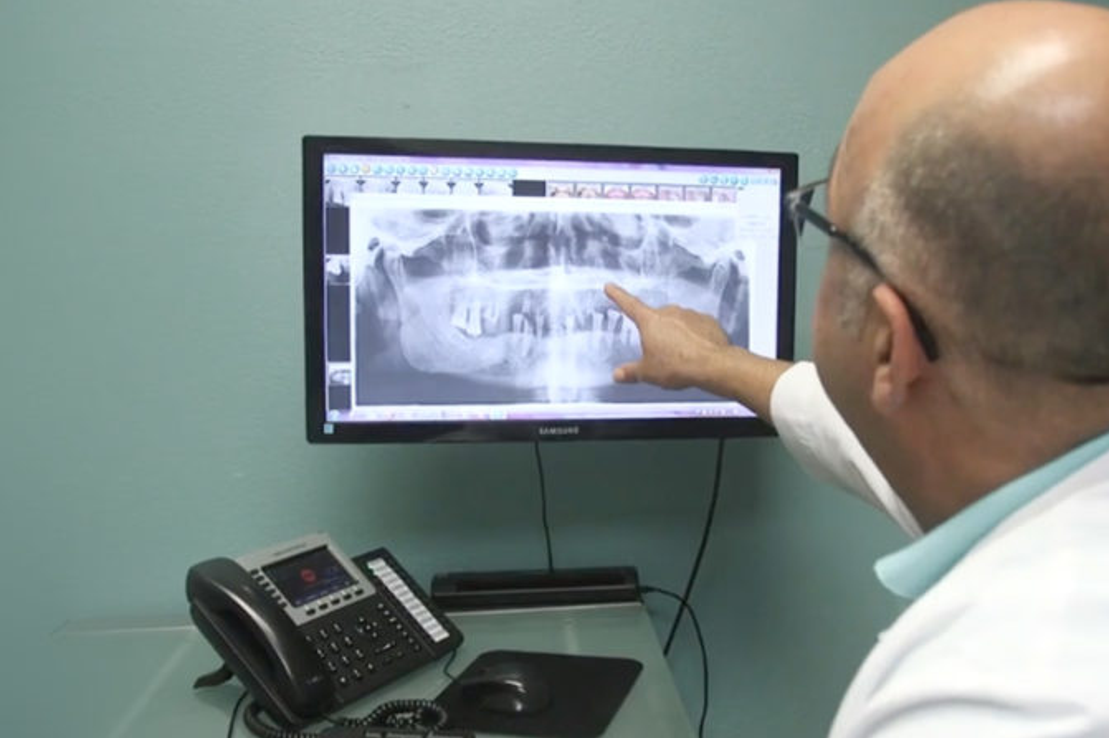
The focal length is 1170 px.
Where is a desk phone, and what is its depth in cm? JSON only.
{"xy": [314, 624], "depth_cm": 92.2}
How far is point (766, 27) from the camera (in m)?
1.111
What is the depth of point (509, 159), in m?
0.980
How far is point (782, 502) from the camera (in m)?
1.168
